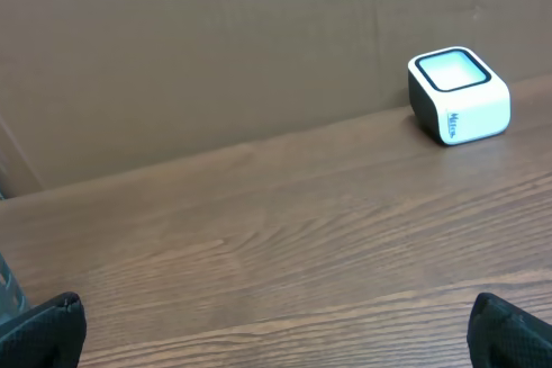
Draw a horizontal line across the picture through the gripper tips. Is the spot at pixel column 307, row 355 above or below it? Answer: below
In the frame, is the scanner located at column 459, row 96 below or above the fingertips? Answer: above
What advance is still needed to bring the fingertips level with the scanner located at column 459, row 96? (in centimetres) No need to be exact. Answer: 37cm
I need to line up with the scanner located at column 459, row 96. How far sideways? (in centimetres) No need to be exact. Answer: right 23cm
